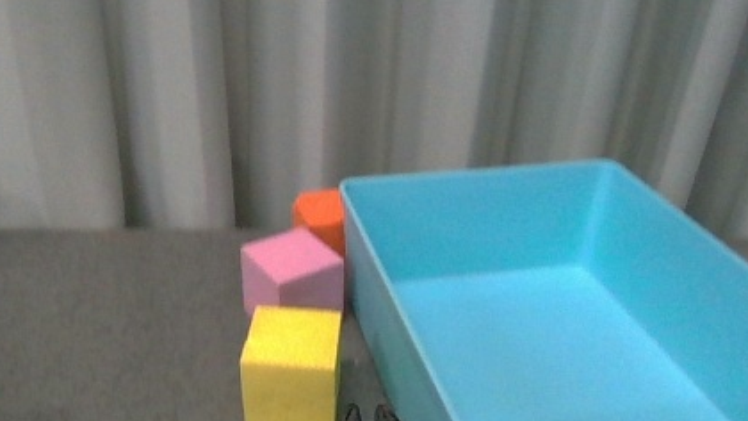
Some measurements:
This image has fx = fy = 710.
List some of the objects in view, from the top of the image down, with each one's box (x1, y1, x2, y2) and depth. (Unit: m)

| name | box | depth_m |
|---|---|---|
| orange cube | [292, 189, 346, 257] | 0.608 |
| pink cube | [240, 228, 344, 314] | 0.531 |

